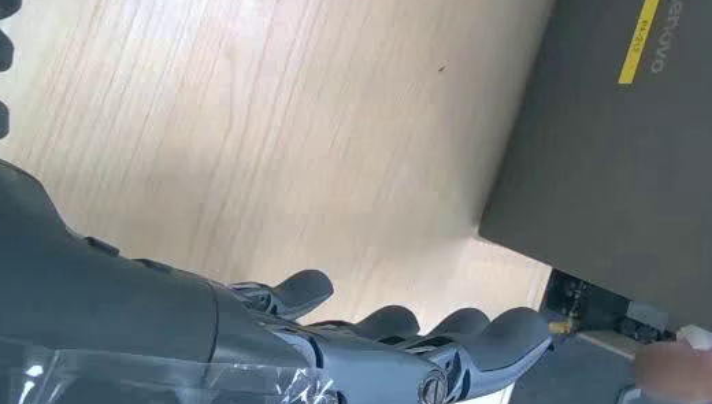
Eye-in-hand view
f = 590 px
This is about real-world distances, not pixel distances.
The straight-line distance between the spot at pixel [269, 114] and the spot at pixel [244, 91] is 0.023 m.
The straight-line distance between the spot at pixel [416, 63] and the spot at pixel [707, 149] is 0.200 m.
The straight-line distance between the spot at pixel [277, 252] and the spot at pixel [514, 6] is 0.275 m.
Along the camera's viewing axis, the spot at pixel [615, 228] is 0.380 m out.
